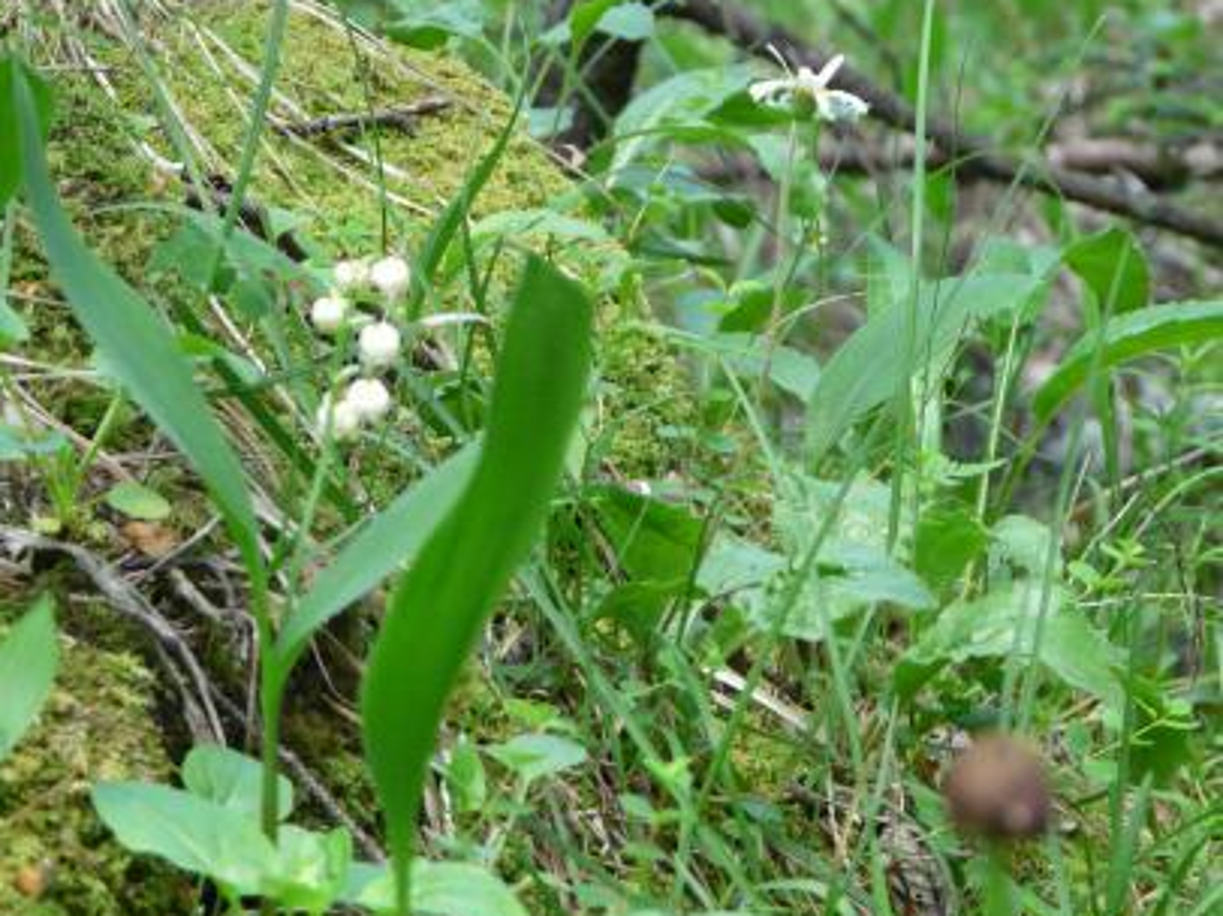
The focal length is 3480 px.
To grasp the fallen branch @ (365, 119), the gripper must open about 0.6 cm.
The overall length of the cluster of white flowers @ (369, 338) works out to 3.7 cm.
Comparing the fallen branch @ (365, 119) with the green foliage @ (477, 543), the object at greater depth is the fallen branch.
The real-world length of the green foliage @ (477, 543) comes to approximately 11.0 cm.
